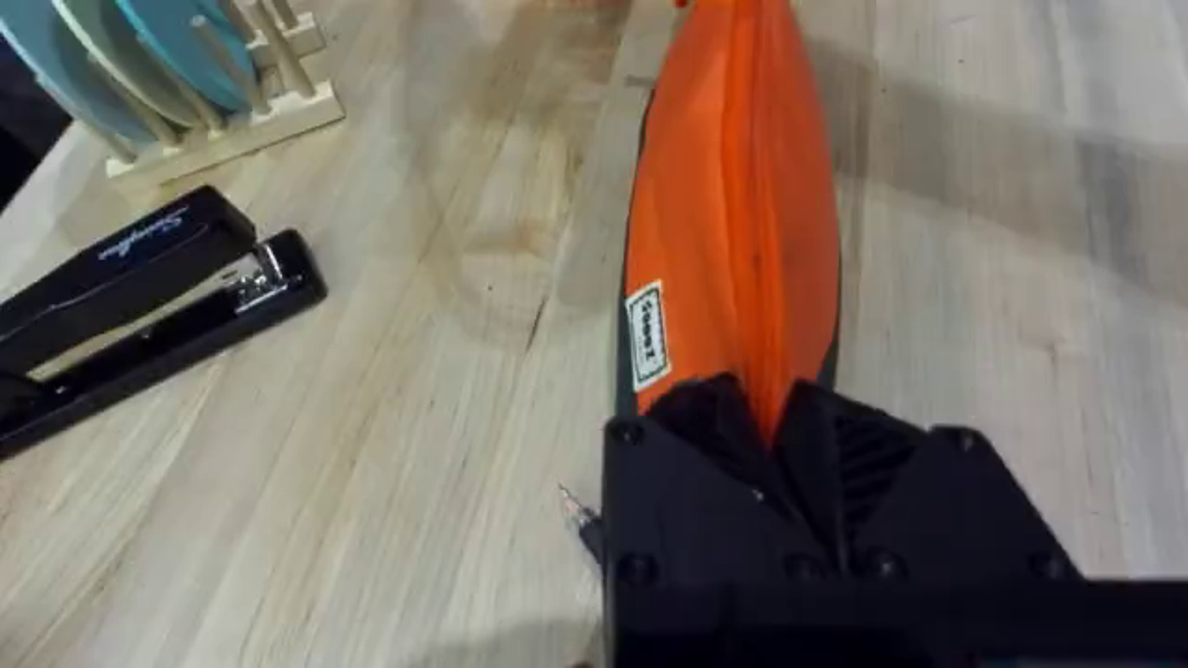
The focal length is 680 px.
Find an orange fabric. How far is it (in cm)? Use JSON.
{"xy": [732, 242], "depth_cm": 19.9}
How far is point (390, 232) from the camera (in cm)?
33.7
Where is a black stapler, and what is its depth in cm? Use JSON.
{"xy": [188, 247], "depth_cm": 27.0}
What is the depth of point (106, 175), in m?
0.358
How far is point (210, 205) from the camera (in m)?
0.274
